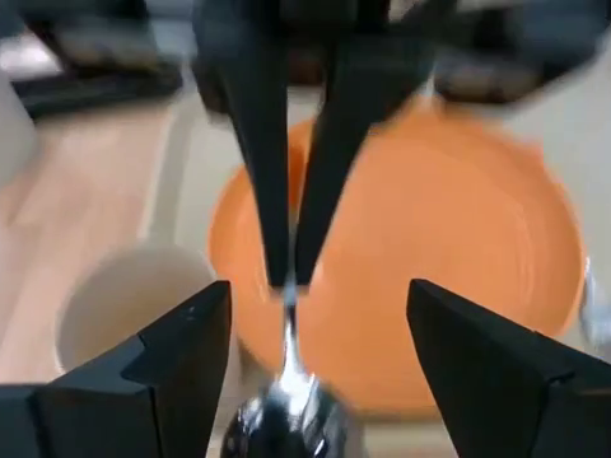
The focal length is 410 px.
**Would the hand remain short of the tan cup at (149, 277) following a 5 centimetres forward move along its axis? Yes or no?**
yes

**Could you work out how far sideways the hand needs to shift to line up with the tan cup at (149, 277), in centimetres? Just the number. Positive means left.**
+8.2

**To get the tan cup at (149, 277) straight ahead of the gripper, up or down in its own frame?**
down

